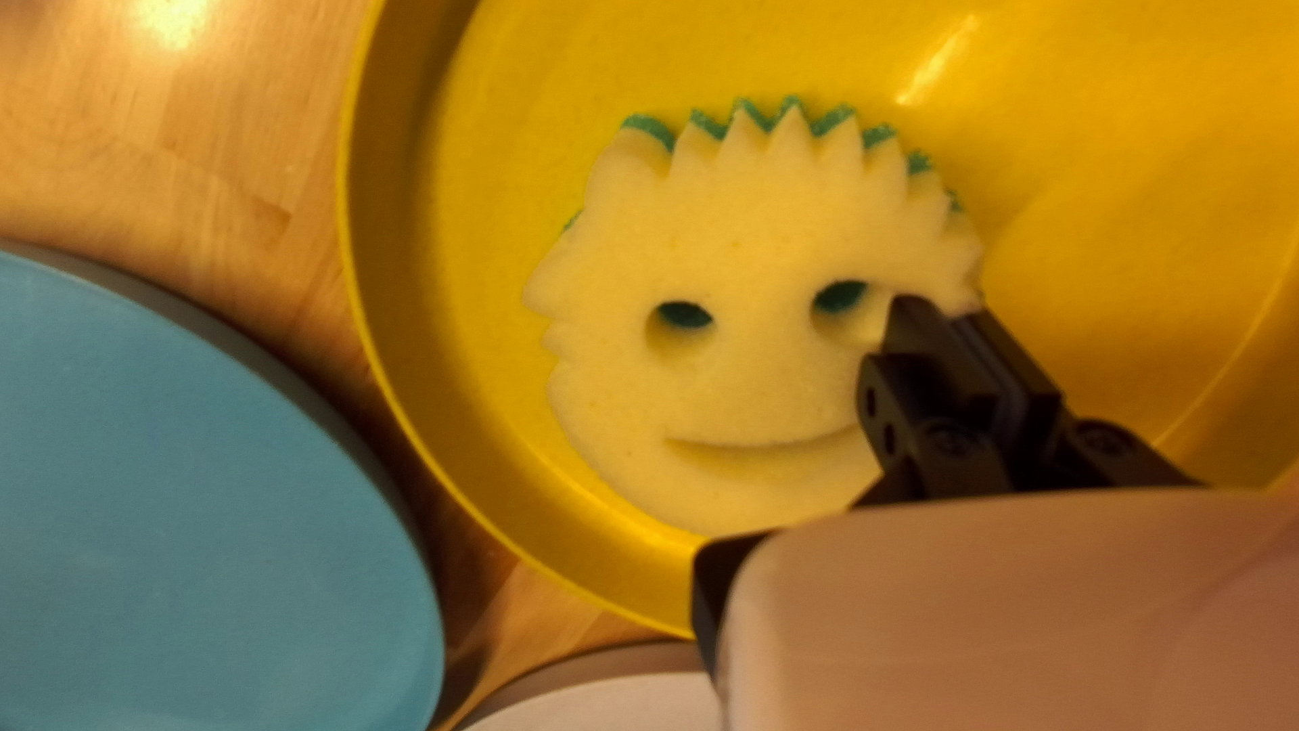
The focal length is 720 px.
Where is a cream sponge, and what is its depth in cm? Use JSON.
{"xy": [760, 224], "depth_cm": 14.5}
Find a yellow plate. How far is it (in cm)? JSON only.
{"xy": [1098, 112], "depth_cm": 16.9}
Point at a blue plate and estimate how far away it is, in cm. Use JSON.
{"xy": [218, 605], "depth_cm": 25.6}
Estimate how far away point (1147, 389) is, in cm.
20.1
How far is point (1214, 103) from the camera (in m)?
0.17
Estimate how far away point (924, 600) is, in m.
0.07
